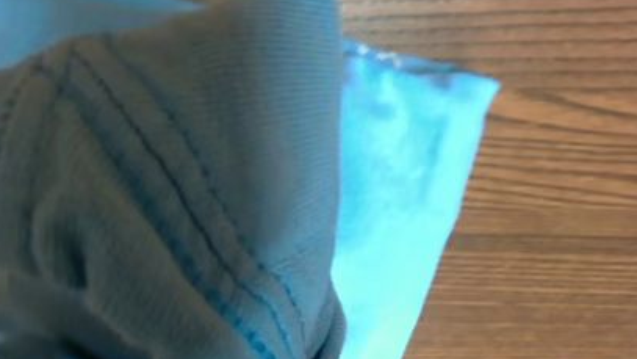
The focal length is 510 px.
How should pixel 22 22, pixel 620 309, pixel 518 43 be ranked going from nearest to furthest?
pixel 22 22 < pixel 518 43 < pixel 620 309

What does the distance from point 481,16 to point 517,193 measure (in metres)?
0.089

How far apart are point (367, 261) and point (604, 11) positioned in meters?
0.157

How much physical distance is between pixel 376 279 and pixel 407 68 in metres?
0.093

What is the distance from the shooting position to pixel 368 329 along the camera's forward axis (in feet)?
0.771

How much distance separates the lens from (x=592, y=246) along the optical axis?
0.917 ft

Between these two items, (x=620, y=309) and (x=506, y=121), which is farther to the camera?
(x=620, y=309)

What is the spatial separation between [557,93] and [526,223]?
0.066 meters

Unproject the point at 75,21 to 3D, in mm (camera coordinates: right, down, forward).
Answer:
(-93, -61, 194)

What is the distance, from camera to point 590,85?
251 mm

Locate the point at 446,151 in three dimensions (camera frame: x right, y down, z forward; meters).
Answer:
(0.052, -0.011, 0.212)

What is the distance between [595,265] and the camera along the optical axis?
0.931 feet

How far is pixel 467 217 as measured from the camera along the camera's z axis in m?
0.260

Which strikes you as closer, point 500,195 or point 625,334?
point 500,195

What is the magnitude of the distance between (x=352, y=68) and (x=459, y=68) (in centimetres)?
5.9

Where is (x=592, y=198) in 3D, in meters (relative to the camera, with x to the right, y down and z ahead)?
(0.142, 0.010, 0.270)

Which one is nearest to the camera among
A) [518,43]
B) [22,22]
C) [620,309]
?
[22,22]

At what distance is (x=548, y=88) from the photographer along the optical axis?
0.811 ft

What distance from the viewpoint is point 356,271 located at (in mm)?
223

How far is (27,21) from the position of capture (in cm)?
19.1

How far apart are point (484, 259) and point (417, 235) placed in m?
0.066

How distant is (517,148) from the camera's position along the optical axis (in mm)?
253

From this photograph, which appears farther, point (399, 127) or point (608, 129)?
point (608, 129)
